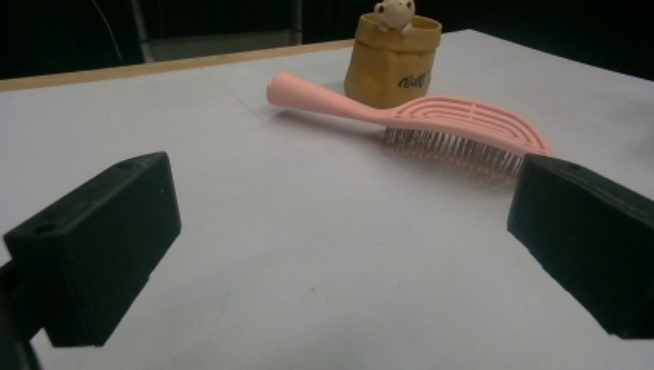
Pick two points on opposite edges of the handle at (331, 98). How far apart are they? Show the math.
Physical size ≈ 8.3 cm
Edge pixels: (269, 86), (366, 105)
Size in pixels = √((366 - 269)² + (105 - 86)²) = 99 px
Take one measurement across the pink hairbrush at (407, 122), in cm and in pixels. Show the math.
Physical size ≈ 4.5 cm
Edge pixels: (401, 153), (413, 100)
Size in pixels = √((413 - 401)² + (153 - 100)²) = 54 px
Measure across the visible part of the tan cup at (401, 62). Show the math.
Physical size ≈ 7.5 cm
Edge pixels: (352, 51), (431, 69)
Size in pixels = √((431 - 352)² + (69 - 51)²) = 81 px
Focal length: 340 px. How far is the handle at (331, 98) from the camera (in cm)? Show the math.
Distance = focal length · physical size / size in pixels = 340 · 8.3 / 99 = 28.5 cm
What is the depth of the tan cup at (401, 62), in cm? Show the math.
Distance = focal length · physical size / size in pixels = 340 · 7.5 / 81 = 31.5 cm
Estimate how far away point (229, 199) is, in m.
0.210
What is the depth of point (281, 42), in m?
1.794
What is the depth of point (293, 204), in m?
0.211
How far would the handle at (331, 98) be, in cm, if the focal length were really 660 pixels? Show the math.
Distance = focal length · physical size / size in pixels = 660 · 8.3 / 99 = 55.3 cm
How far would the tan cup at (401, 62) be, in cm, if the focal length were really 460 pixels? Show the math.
Distance = focal length · physical size / size in pixels = 460 · 7.5 / 81 = 42.6 cm
